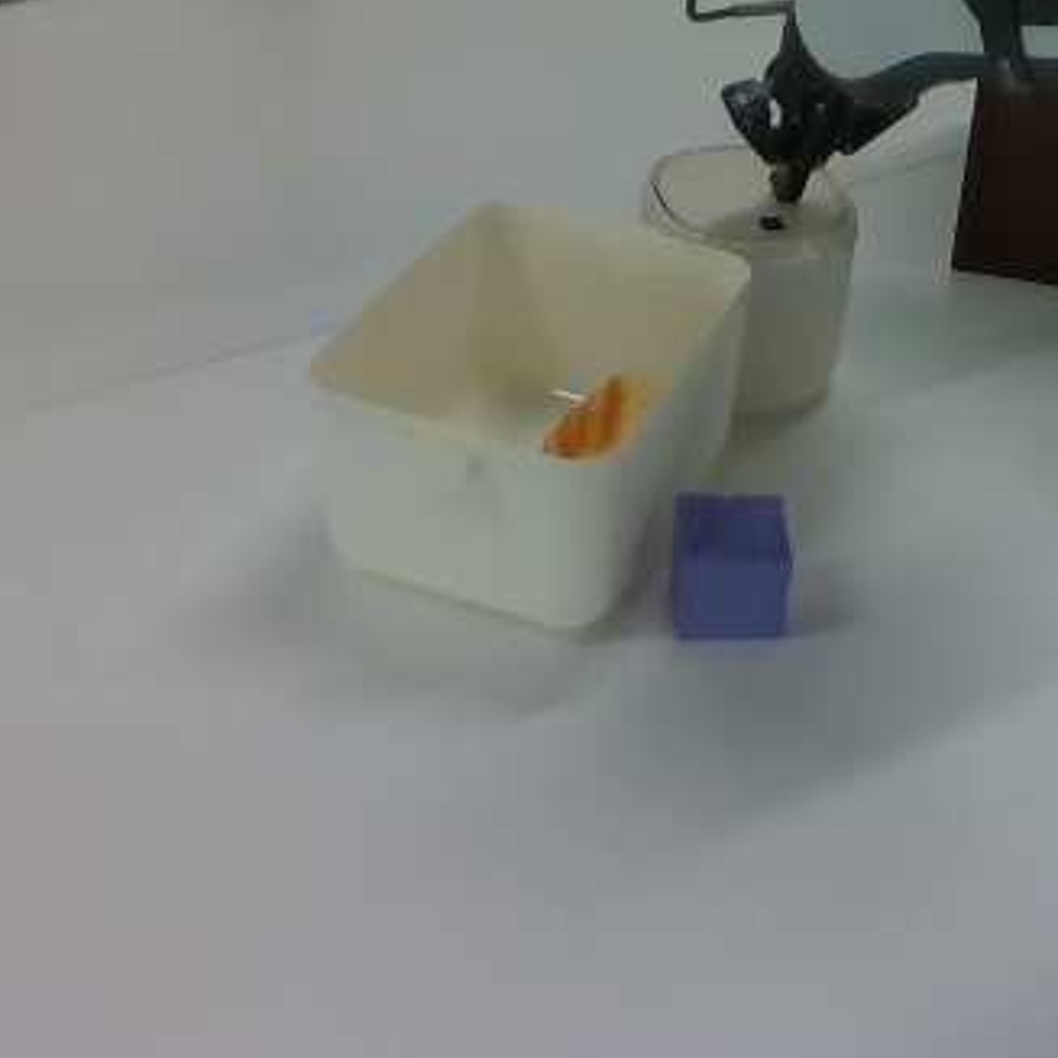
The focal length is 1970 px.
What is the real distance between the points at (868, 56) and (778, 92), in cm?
22.9
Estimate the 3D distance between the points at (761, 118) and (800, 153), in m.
0.05
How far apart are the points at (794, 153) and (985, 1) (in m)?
0.35
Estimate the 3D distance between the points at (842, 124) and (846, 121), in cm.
0.3
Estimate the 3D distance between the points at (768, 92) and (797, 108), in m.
0.02
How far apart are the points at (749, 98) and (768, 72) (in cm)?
1.9
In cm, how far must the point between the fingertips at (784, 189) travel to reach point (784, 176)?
2.4
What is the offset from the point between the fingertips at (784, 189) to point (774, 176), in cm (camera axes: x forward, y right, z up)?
-2.3, -0.6, 0.6
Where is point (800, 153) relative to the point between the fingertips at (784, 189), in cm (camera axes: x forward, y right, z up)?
-4.7, 1.1, 1.8
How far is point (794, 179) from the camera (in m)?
1.23
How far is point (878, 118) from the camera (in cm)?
120.6
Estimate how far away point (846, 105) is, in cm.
117.4
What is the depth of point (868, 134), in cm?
121.3
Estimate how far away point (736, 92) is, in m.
1.16
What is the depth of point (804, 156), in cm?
120.9
